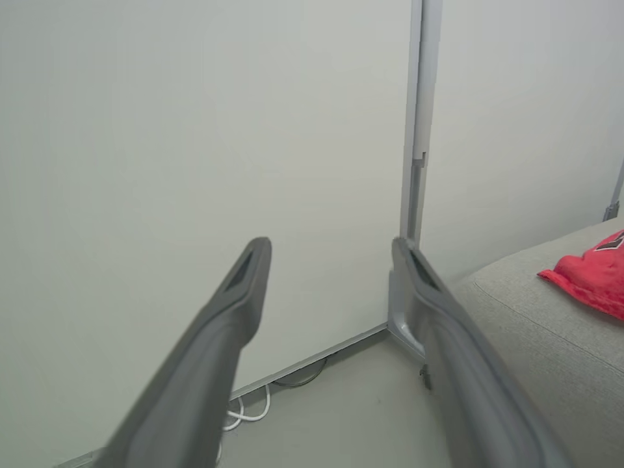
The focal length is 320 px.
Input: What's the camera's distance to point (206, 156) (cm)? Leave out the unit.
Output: 48.9
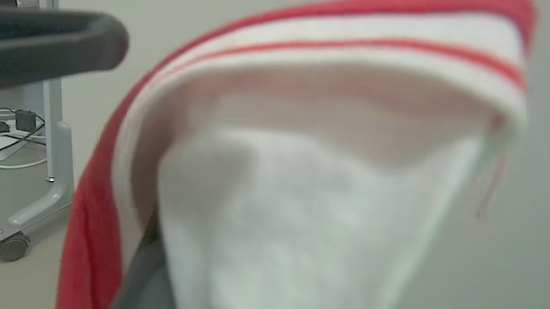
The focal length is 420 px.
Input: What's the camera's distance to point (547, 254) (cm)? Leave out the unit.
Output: 56.1
